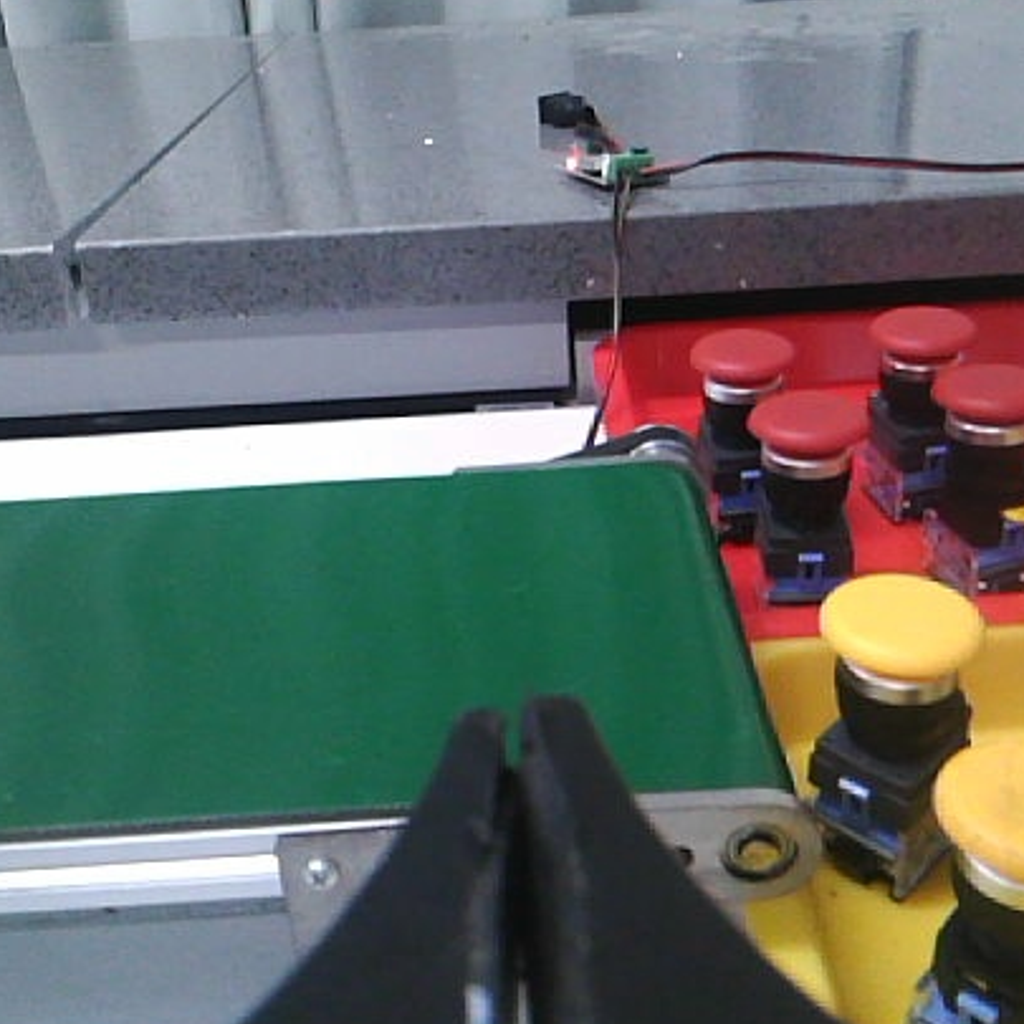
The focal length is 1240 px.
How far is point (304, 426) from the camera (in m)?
0.60
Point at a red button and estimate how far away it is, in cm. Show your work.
Location: (802, 426)
Edges: (749, 424), (865, 424)
Apparent span = 865 - 749 = 116 px
Actual span ≈ 3.6 cm
Distance from the camera = focal length * actual span / apparent span = 1240 * 3.6 / 116 = 38.5 cm
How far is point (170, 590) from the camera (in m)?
0.34
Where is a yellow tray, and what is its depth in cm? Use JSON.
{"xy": [853, 946], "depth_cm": 31.1}
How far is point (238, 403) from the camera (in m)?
0.61
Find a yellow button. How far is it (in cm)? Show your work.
Location: (903, 628)
Edges: (820, 628), (982, 628)
Apparent span = 982 - 820 = 162 px
Actual span ≈ 3.7 cm
Distance from the camera = focal length * actual span / apparent span = 1240 * 3.7 / 162 = 28.3 cm
